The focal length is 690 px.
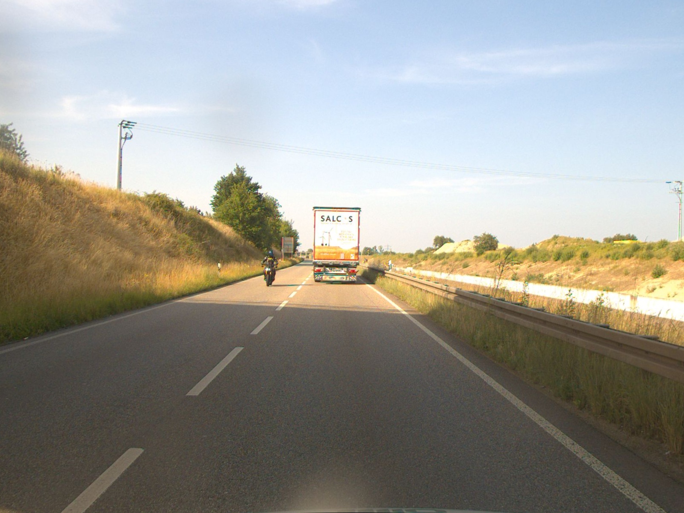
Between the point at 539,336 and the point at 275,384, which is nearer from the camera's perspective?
the point at 275,384

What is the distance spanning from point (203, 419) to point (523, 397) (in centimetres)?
355

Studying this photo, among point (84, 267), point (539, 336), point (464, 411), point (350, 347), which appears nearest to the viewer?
point (464, 411)

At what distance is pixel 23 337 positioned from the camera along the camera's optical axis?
12.5m

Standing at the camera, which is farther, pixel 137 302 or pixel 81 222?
pixel 81 222

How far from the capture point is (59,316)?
48.3 ft

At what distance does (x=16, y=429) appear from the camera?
241 inches

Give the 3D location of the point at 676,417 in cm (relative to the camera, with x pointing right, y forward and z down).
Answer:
(279, 572, 128)

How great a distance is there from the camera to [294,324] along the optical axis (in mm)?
15652

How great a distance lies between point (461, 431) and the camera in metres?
6.15

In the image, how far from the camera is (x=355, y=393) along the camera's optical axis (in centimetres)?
790

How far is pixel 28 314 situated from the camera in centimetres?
1376

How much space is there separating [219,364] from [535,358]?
438 cm

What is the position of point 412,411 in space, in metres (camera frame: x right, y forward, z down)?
(0.71, 6.94, 1.49)

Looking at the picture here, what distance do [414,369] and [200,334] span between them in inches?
218

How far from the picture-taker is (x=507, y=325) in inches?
496

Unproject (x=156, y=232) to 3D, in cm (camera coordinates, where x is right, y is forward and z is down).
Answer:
(-1251, 4675, -154)

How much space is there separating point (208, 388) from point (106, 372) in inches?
77.1

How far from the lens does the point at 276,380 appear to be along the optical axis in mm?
8701

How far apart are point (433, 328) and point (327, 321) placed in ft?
9.00

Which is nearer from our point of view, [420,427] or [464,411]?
[420,427]

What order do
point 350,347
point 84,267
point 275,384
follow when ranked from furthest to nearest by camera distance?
1. point 84,267
2. point 350,347
3. point 275,384

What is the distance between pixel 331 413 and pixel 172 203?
56514 millimetres
